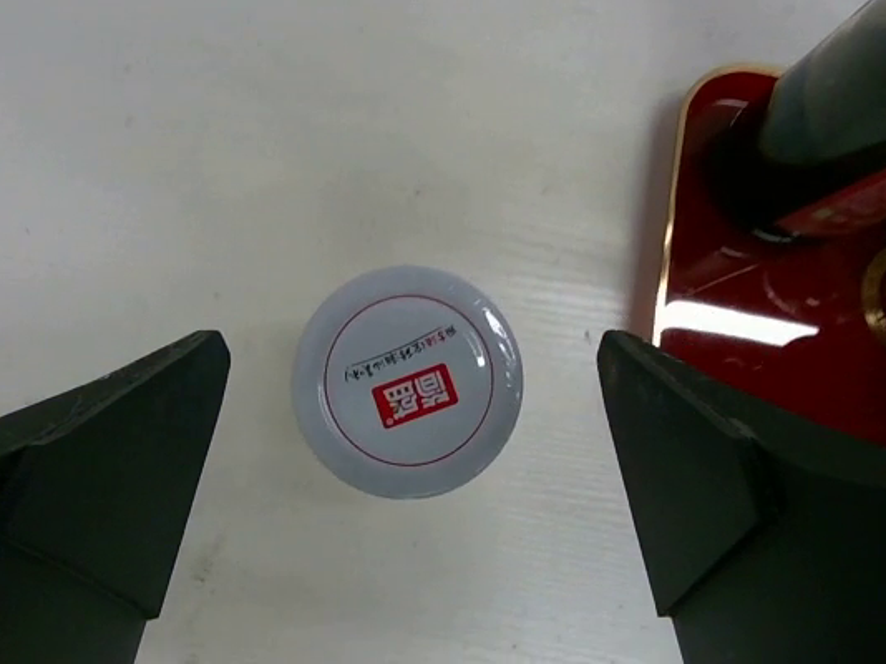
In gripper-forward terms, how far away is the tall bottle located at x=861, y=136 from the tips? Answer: 0.071 m
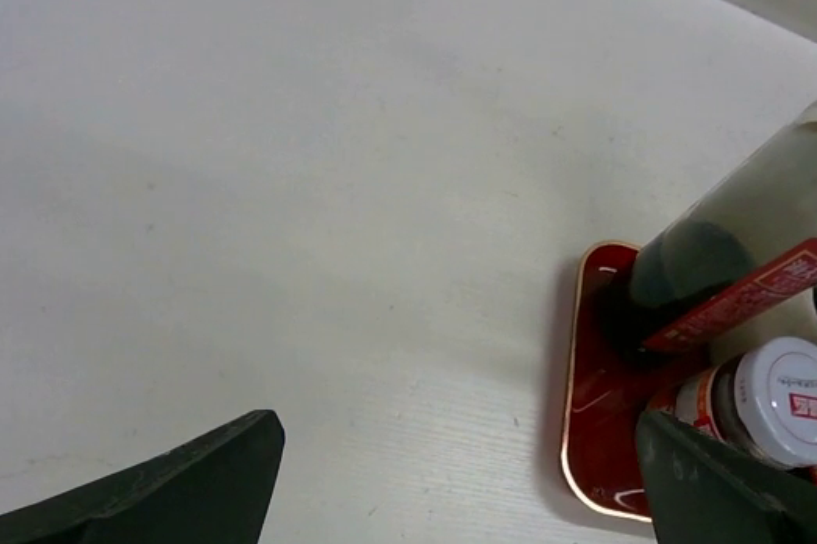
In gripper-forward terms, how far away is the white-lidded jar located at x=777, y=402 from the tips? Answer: 0.077 m
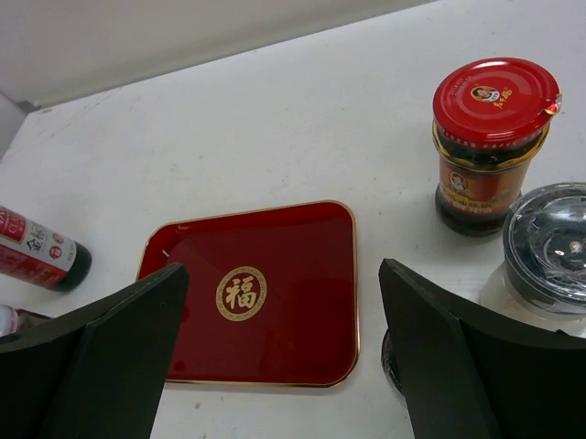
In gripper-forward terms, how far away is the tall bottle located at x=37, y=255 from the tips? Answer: 0.147 m
